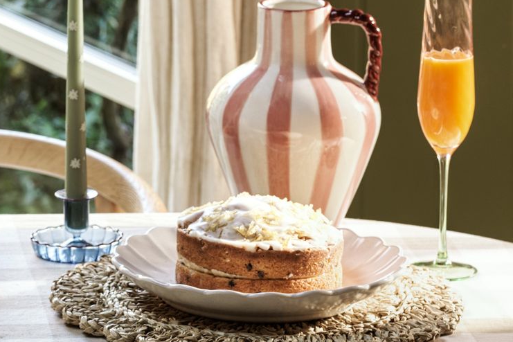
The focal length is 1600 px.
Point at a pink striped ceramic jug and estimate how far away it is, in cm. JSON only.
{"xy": [298, 108], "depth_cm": 173.1}
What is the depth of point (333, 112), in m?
1.73
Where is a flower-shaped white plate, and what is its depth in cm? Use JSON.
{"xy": [259, 307], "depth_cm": 146.8}
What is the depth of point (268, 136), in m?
1.75
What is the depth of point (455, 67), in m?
1.72
